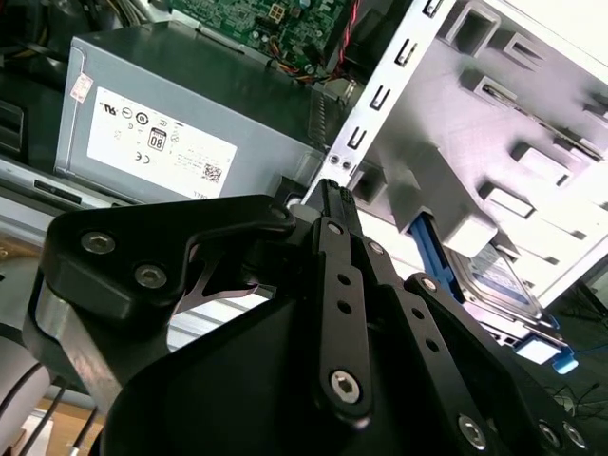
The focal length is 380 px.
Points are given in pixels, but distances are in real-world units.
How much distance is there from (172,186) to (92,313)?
16.0 centimetres

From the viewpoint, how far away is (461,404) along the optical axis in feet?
0.229

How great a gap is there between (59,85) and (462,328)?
382mm

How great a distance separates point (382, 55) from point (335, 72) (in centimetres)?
2.6

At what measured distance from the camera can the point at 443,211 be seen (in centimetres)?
27.3

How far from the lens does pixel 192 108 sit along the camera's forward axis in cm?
19.8

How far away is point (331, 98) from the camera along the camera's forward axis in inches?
12.96

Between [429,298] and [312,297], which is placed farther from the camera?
[429,298]

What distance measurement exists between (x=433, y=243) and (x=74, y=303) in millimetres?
296

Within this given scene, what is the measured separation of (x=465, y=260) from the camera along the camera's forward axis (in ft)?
1.029

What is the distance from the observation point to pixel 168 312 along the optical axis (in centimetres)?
7.3

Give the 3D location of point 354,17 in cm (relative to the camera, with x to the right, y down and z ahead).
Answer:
(2.3, -9.2, 16.5)

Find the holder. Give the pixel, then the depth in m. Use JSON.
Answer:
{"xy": [494, 105], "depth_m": 0.336}

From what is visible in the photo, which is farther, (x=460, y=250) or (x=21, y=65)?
(x=21, y=65)

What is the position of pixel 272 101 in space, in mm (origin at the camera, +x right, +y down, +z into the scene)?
(-20, -81, 245)

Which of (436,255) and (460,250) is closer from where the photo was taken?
(460,250)

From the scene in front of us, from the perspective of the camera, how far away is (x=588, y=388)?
1.751 m

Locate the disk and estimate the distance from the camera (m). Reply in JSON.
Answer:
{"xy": [499, 286], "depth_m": 0.305}

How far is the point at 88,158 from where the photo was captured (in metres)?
0.214
